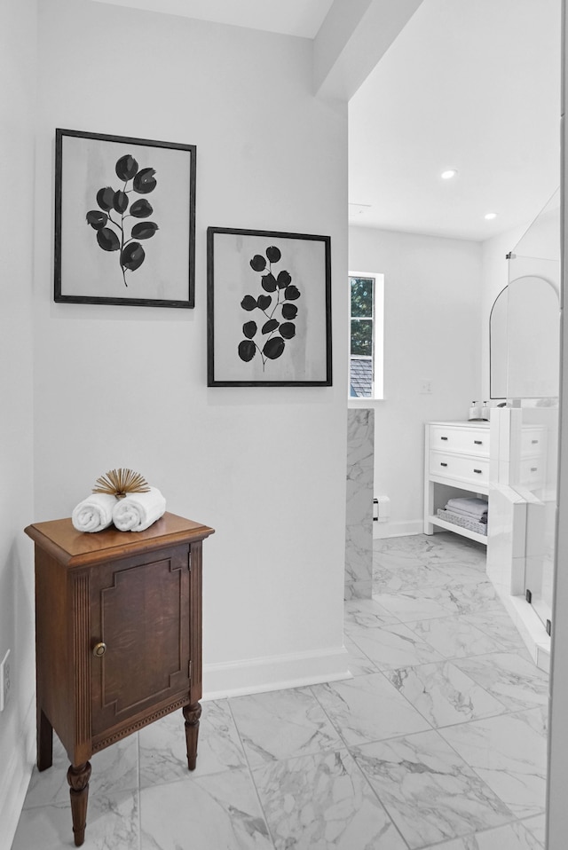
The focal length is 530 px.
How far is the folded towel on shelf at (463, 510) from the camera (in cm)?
394.5
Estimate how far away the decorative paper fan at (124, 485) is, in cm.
159.0
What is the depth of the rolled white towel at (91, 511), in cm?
145.3
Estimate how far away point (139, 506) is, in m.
1.461
